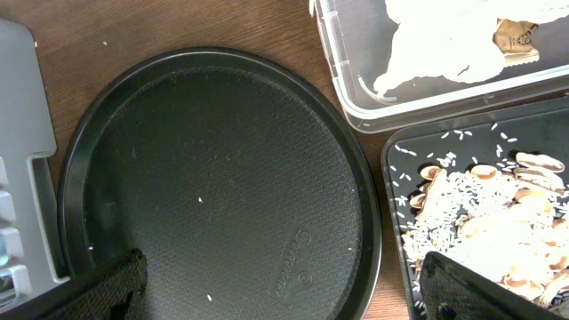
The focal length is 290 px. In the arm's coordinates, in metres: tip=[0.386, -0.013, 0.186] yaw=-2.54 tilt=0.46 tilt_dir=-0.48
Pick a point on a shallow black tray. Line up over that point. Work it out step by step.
Shallow black tray: at (534, 123)
Where the gripper would land: (327, 191)
Offset right in the image ~ 0.168 m
Offset up in the image ~ 0.063 m
Image right, in the arm's axes = (cos(yaw), sin(yaw)) = (cos(-2.54), sin(-2.54)) = (-0.824, -0.566)
Image up, in the arm's axes = (-sin(yaw), cos(yaw)) = (0.566, -0.824)
Move = offset right * image right + offset up * image up = 0.168 * (-0.824, -0.566) + 0.063 * (0.566, -0.824) = (-0.103, -0.147) m
New position = tip + move = (0.386, -0.013) + (-0.103, -0.147) = (0.283, -0.160) m
Distance to move = sqrt((-0.103)**2 + (-0.147)**2) = 0.179 m
Lined up before the move (within 0.02 m)? 0.179 >= 0.02, so no
